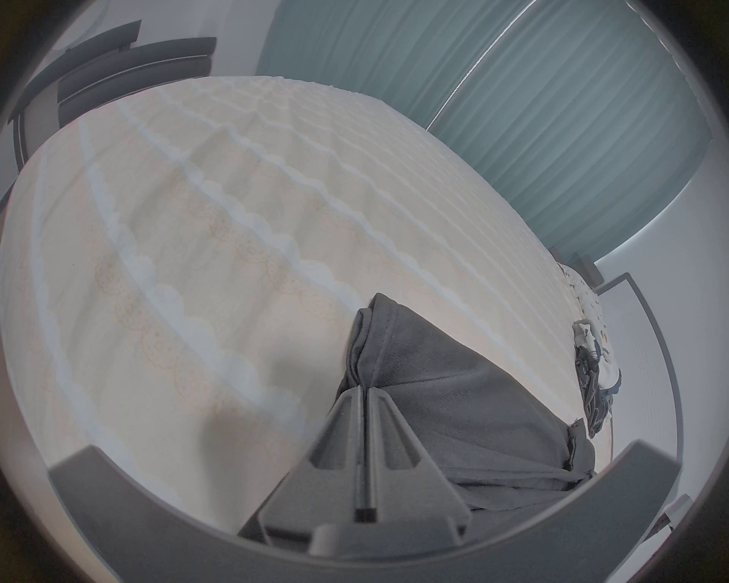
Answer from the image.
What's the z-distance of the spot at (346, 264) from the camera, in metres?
0.146 metres
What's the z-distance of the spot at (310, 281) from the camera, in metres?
0.125 metres
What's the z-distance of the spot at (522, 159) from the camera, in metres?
0.921 metres
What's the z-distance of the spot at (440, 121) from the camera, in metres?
0.989 metres
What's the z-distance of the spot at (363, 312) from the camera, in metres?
0.127 metres
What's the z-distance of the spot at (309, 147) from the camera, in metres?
0.207 metres
